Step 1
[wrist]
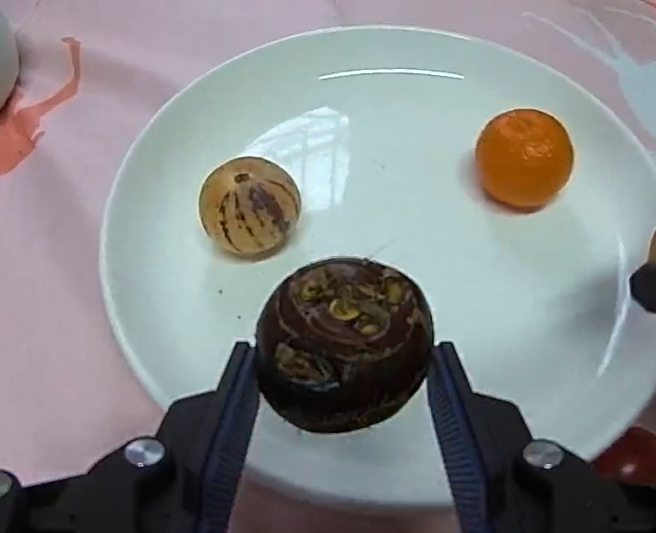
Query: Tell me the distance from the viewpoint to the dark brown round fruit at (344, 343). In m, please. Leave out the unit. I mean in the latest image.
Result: 0.107
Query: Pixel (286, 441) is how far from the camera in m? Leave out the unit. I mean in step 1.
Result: 0.175
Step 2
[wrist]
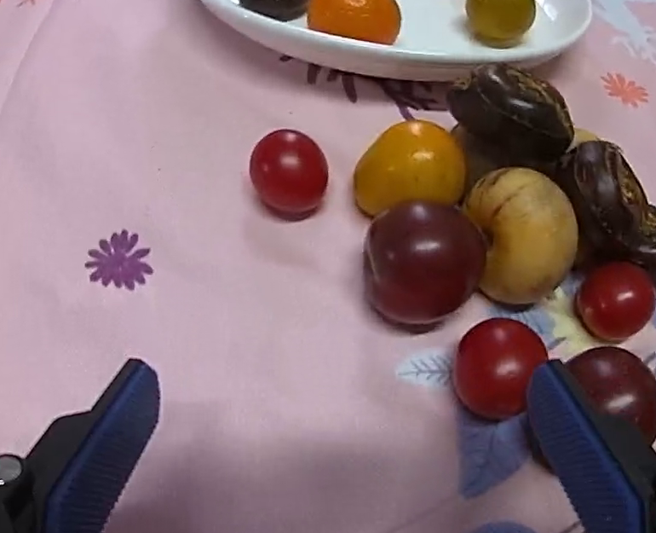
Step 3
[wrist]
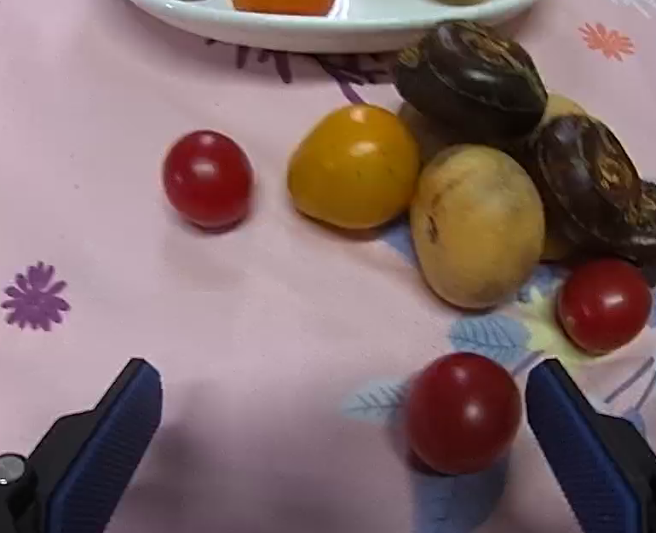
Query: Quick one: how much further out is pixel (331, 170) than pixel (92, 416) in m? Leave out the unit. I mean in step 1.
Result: 0.062
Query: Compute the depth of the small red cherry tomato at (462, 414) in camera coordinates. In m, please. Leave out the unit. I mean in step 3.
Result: 0.119
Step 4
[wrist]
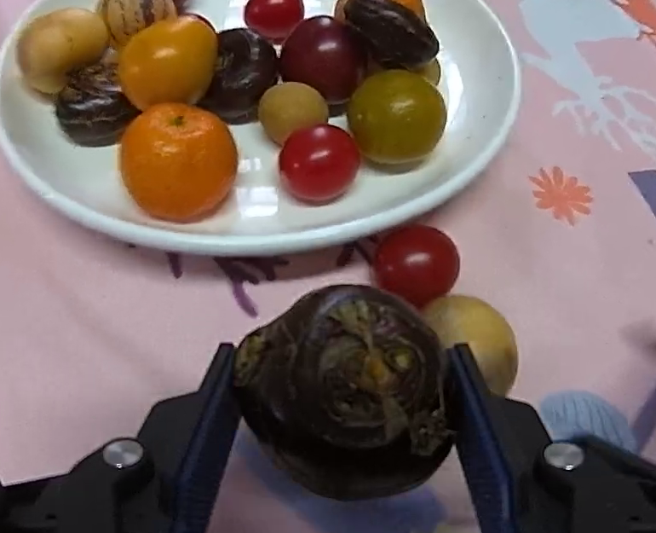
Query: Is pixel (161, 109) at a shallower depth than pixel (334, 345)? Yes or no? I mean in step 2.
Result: No.
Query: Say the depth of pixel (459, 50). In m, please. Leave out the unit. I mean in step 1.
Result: 0.277
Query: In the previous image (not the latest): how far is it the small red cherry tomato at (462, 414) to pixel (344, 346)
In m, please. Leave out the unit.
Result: 0.045
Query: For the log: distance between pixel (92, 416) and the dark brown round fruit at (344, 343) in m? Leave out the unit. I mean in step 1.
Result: 0.138
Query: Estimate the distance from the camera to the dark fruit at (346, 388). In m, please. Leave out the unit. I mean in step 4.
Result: 0.098
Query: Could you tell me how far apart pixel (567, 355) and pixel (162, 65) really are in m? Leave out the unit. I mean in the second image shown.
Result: 0.227
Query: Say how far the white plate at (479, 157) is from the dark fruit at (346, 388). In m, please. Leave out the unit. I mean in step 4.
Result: 0.120
